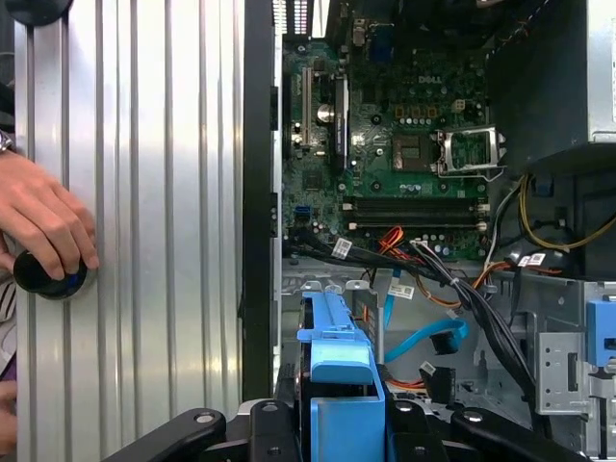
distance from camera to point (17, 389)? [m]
0.433m
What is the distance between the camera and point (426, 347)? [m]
0.438m
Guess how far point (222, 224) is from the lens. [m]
0.442m
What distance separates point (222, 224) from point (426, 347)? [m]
0.274m
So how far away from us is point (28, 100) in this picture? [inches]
17.2in
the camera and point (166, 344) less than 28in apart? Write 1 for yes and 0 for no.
1
